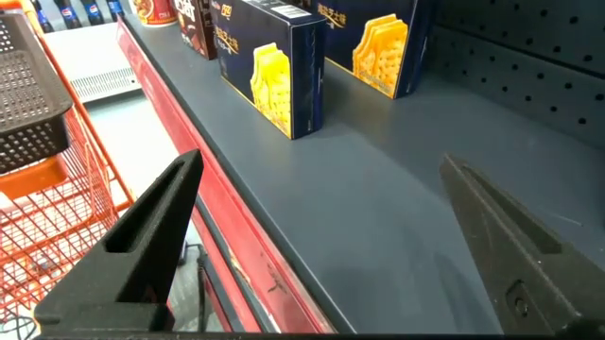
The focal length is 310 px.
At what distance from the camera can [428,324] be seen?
0.604 ft

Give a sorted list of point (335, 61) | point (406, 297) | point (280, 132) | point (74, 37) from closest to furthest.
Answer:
point (406, 297) → point (280, 132) → point (335, 61) → point (74, 37)

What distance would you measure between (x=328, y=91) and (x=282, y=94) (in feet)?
0.329

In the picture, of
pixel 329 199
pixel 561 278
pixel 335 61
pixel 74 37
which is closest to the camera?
pixel 561 278

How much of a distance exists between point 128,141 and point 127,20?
3.578 ft

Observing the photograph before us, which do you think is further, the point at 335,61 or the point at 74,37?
the point at 74,37

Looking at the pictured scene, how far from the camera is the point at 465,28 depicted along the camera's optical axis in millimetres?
361

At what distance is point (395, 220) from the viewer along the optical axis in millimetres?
240

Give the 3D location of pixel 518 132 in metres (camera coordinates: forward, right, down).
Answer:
(0.313, 0.222, -0.036)

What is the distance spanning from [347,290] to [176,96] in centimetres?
32.0

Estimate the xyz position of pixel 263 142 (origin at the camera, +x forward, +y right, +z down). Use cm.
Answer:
(30.9, -3.7, -2.6)

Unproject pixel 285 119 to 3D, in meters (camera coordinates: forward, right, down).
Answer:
(0.308, -0.016, -0.049)

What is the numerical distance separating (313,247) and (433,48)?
32.2 cm

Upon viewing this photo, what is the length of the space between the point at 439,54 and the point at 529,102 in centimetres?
12.1

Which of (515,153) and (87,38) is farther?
(87,38)

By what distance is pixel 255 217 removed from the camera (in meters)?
0.258

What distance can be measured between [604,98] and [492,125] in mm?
90

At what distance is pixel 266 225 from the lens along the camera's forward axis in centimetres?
25.3

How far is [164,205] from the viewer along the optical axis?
0.294 feet

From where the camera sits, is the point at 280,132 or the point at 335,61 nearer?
the point at 280,132

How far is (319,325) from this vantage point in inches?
7.96

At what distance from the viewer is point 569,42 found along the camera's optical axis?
29.1 centimetres

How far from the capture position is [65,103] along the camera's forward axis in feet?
1.444
